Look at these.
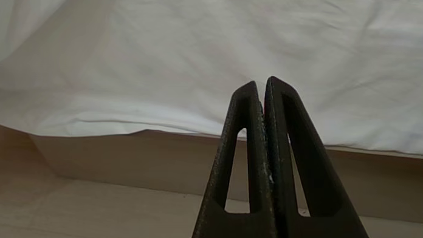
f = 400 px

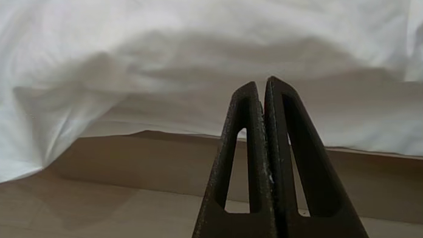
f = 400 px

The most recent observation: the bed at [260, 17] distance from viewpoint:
0.285 metres.
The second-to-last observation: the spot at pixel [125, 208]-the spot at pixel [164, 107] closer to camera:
The spot at pixel [164, 107].
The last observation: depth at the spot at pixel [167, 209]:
0.876 metres.
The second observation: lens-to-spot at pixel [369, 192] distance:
0.703 metres.
